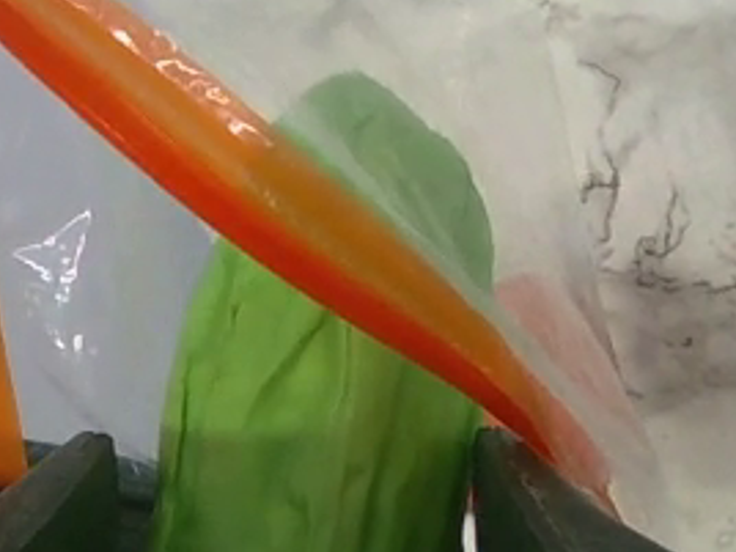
From the lens, pixel <199, 369> is about 13.5 centimetres away.
From the lens, pixel <383, 465> is about 13.1 centimetres away.
From the lens, pixel <578, 83> is about 32.0 centimetres away.
From the lens, pixel <698, 256> is about 29.4 centimetres away.
From the lens, pixel <377, 267> is about 12.1 centimetres away.
From the lens, pixel <218, 100> is about 12.3 centimetres away.
